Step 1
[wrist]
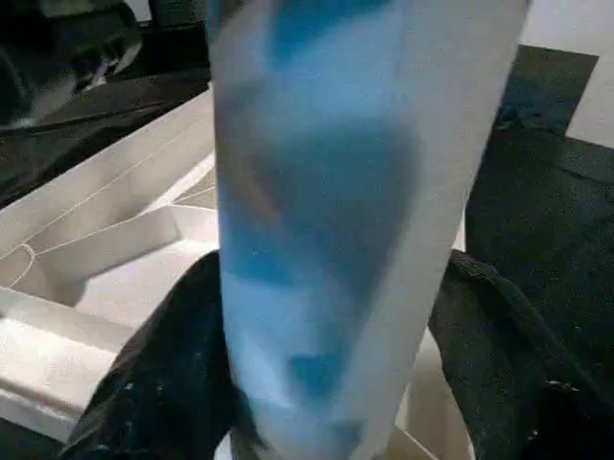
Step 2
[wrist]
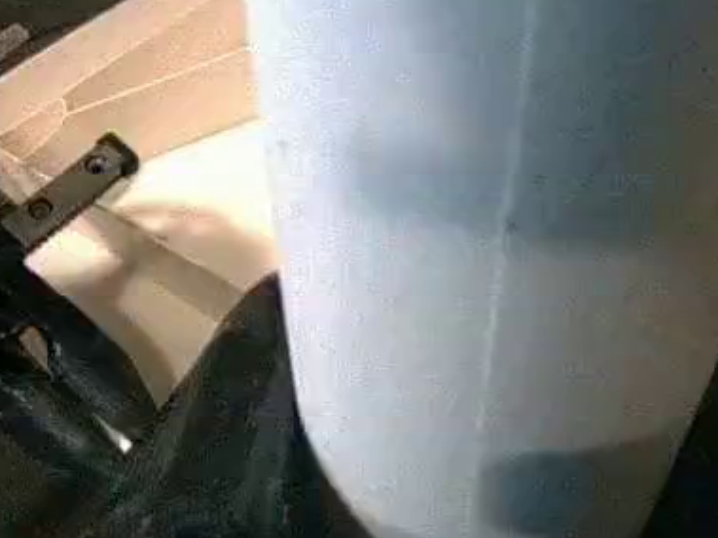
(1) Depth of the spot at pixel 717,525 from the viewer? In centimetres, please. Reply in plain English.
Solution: It's about 6.9 cm away.
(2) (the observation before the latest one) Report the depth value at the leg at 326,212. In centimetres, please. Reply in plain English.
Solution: Approximately 5.2 cm.
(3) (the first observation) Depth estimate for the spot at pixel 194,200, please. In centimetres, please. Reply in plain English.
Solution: Roughly 30.9 cm from the viewpoint.
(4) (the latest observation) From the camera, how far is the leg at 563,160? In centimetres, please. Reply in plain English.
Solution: It's roughly 4.5 cm from the lens.
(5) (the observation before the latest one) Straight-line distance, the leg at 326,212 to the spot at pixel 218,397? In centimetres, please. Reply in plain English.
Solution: Around 4.3 cm, point to point.
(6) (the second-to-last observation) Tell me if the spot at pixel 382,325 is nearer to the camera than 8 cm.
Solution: Yes.
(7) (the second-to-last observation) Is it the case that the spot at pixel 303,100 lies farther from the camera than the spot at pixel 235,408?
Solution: No.
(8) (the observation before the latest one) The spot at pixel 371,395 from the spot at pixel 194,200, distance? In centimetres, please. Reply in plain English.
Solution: Approximately 26.7 cm.
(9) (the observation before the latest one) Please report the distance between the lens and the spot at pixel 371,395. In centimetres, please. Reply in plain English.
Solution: It's about 7.0 cm away.
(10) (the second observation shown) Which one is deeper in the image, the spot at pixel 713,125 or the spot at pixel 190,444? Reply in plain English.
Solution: Looks like the spot at pixel 190,444.
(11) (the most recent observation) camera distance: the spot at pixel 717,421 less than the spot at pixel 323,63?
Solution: No.
